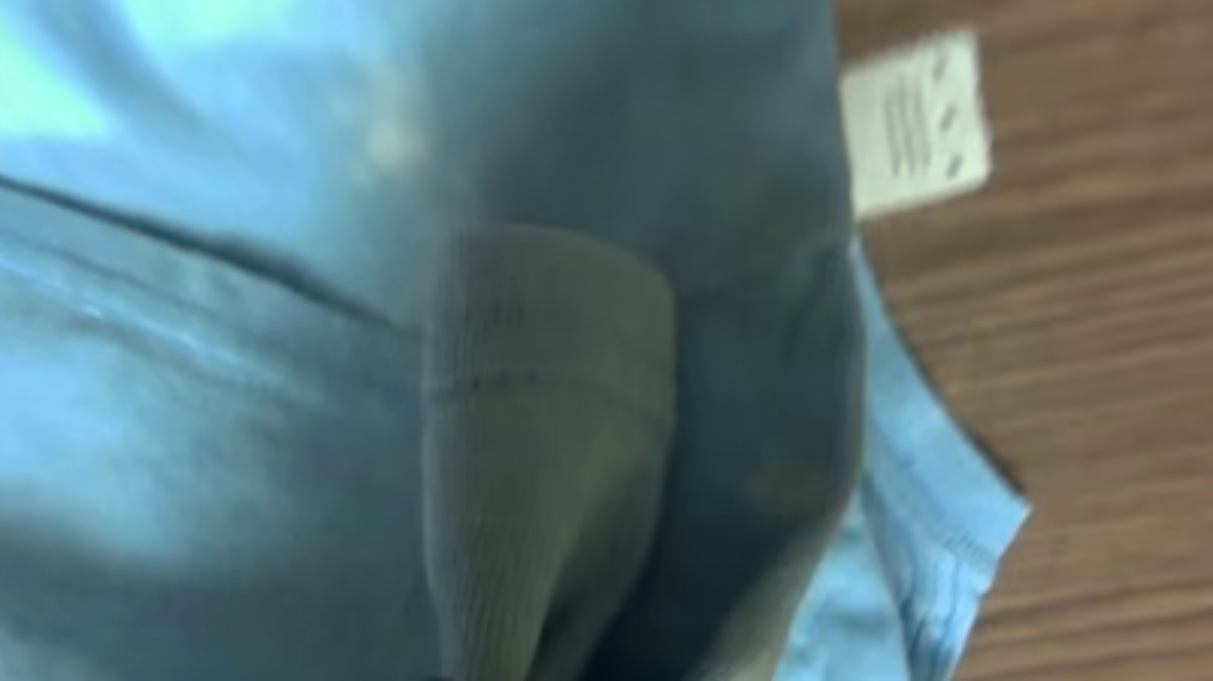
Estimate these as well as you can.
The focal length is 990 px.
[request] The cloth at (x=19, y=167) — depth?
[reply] About 17.4 cm from the camera.
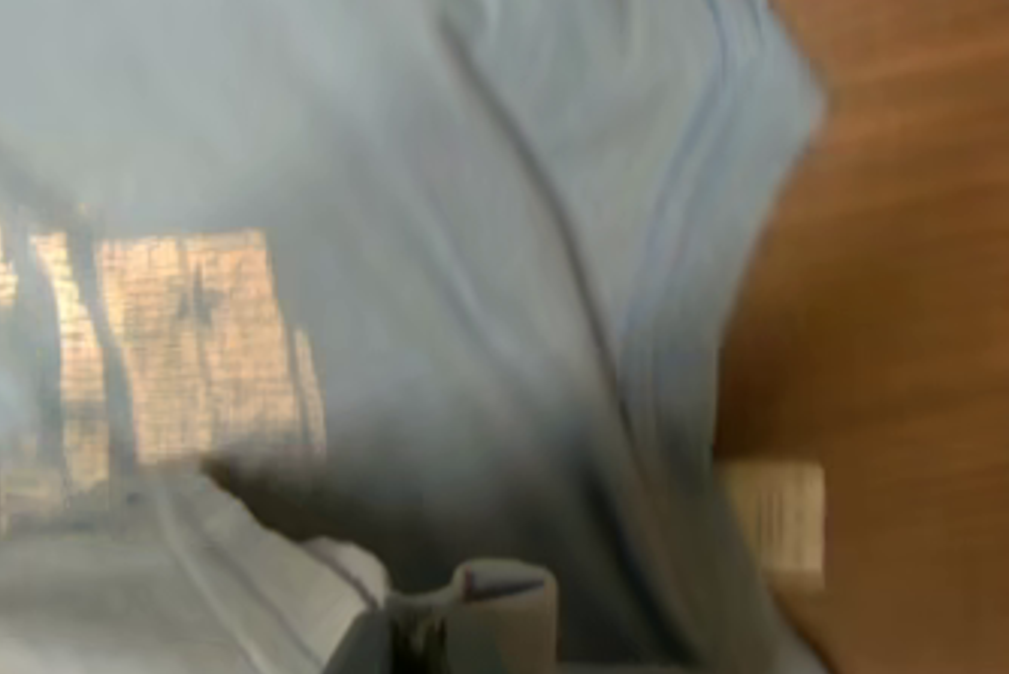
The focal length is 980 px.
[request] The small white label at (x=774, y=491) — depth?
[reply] About 22.9 cm from the camera.
